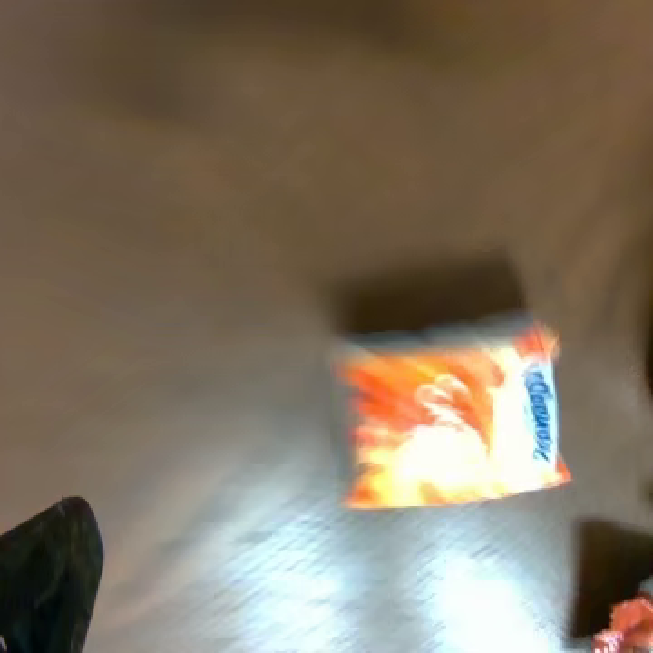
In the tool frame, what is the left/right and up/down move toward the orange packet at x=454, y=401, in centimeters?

2.1cm to the right, then 2.4cm down

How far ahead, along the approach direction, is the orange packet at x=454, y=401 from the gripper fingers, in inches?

3.2in

